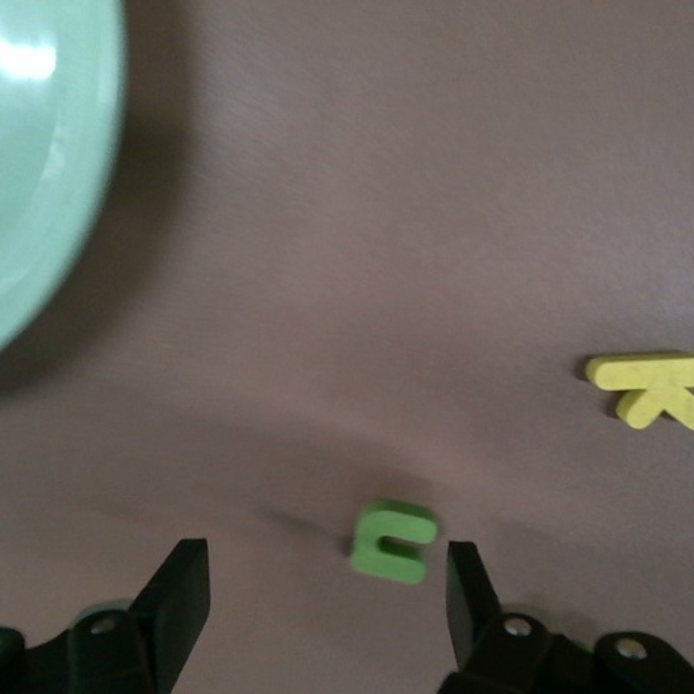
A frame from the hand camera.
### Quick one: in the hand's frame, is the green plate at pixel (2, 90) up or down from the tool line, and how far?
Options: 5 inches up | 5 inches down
5 inches up

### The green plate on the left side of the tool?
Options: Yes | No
Yes

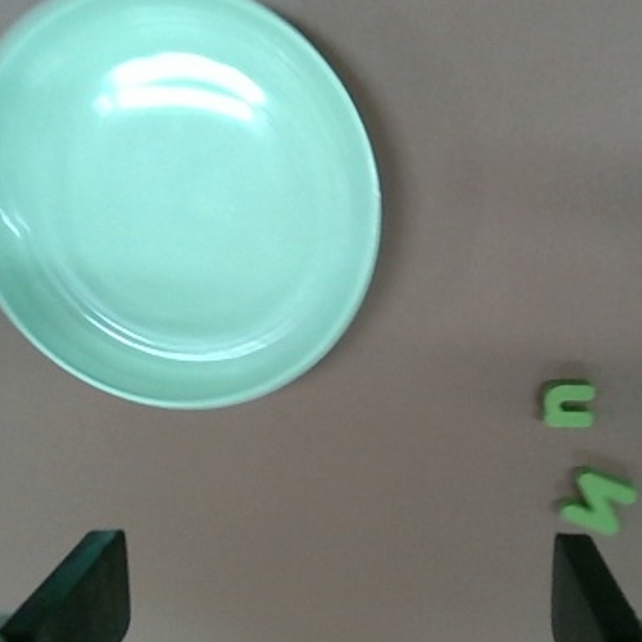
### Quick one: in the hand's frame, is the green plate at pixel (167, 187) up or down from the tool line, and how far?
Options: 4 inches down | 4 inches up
4 inches up

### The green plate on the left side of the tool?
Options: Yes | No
Yes

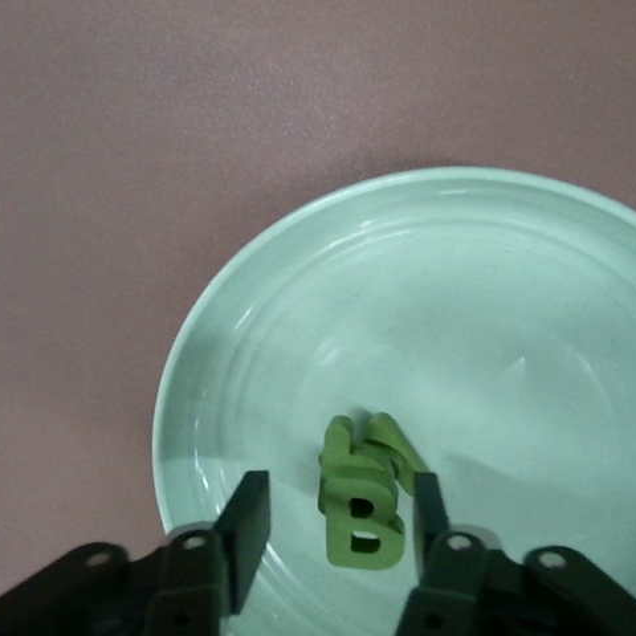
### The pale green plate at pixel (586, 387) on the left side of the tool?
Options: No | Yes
No

